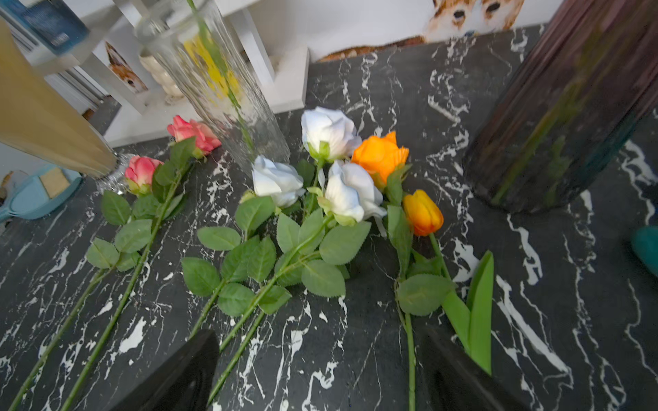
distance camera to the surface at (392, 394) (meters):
0.200
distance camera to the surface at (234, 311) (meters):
0.269
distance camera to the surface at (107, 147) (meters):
0.408
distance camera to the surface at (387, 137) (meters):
0.265
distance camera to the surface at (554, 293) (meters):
0.202
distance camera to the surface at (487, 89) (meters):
0.320
